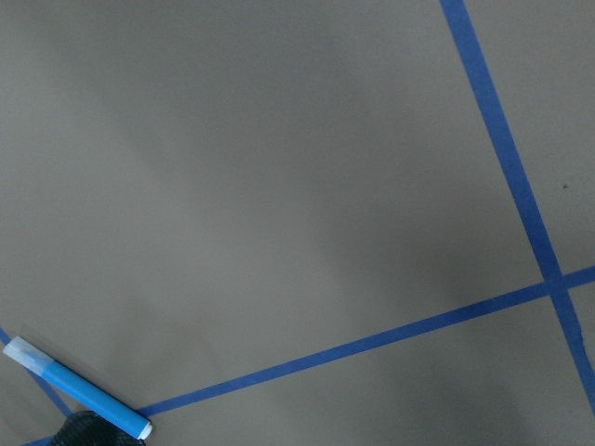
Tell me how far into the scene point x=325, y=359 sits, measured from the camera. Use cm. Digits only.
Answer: 30.2
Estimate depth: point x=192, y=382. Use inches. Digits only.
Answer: 13.1
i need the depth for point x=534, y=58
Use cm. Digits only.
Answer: 21.1
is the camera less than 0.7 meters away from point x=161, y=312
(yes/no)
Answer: yes
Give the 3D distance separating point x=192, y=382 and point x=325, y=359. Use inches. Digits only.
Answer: 4.3
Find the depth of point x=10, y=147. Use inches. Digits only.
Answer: 11.1
